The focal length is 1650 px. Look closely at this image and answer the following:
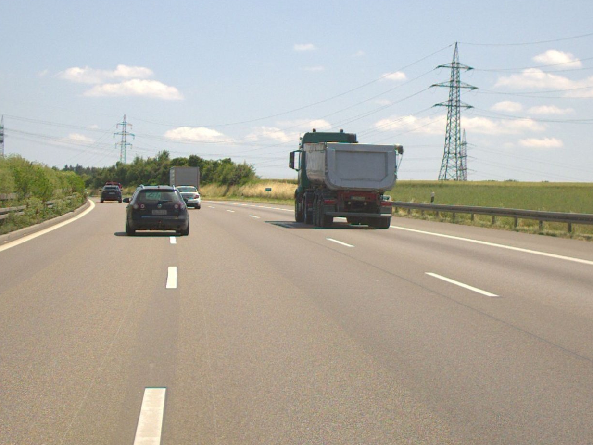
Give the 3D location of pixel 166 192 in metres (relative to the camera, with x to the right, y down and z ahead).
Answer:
(-3.65, -0.84, 46.03)

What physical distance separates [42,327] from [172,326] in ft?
4.64

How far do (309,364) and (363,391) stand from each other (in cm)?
186

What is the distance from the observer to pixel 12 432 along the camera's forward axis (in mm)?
10256

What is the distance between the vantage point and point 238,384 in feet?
42.1

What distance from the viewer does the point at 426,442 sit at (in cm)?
1008

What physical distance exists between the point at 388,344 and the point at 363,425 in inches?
211

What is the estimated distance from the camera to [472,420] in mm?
11041

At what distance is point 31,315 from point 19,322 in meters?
0.77

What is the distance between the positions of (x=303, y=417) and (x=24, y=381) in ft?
9.04

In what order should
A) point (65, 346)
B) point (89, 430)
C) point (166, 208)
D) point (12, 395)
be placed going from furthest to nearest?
point (166, 208), point (65, 346), point (12, 395), point (89, 430)

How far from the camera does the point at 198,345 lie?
15982mm

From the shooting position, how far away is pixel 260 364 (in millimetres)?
14304

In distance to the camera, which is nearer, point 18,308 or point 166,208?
point 18,308

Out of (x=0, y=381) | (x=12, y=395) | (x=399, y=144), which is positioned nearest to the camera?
(x=12, y=395)

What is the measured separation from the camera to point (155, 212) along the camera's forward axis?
150 ft

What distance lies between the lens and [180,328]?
17683mm

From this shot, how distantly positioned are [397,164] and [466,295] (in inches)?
1331

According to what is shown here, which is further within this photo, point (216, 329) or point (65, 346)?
point (216, 329)

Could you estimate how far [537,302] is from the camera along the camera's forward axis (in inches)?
875

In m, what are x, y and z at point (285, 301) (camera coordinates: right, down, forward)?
(-0.14, 1.04, 21.83)

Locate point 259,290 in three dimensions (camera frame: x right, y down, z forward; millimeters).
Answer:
(-533, 987, 24142)
